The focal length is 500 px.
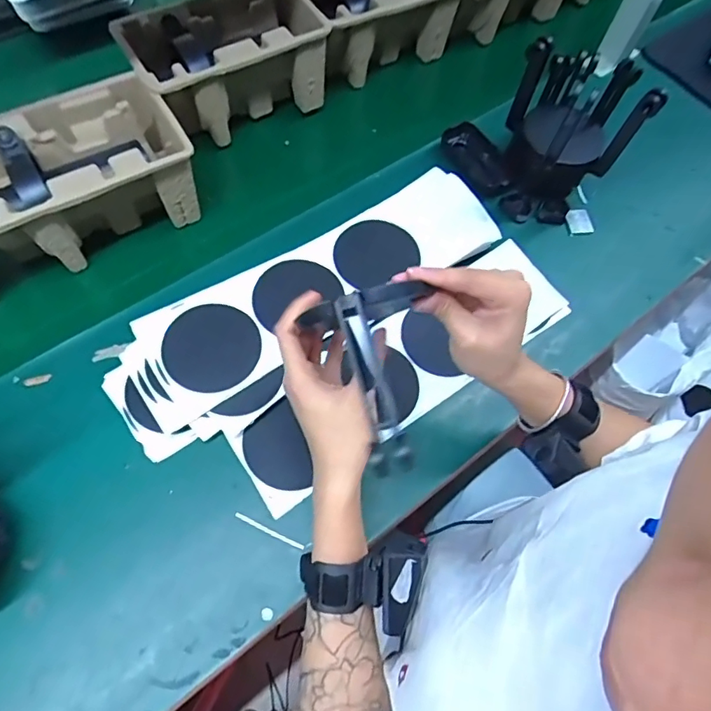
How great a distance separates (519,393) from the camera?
399mm

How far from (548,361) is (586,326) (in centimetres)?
7.2

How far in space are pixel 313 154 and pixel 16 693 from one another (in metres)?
0.674

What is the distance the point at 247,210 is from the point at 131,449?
1.151ft

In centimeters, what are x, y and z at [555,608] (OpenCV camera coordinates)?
(10.6, 13.4, 26.6)

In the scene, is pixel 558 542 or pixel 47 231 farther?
pixel 47 231

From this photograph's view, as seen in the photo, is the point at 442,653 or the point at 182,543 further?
the point at 182,543

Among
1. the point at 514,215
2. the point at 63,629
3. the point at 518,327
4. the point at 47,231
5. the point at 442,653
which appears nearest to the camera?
the point at 442,653

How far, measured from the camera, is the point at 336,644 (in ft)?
1.193

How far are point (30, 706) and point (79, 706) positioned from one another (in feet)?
0.127

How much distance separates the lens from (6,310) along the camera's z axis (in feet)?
1.810

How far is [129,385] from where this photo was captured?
49.1 cm

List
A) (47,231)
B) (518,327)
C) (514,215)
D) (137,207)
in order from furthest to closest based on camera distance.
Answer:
(514,215) > (137,207) > (47,231) > (518,327)

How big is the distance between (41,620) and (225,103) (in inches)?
22.71

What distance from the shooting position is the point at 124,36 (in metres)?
0.589

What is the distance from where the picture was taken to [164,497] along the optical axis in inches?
18.46

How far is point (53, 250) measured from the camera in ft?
1.727

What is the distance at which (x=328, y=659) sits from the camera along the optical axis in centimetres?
36.1

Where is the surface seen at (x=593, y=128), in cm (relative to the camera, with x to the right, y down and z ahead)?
(28.4, -27.1, 60.1)

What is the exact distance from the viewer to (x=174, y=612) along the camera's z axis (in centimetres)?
42.8

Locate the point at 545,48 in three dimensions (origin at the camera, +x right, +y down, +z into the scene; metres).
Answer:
(0.211, -0.342, 0.561)

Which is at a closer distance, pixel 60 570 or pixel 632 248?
pixel 60 570

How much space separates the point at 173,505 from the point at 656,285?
592 mm
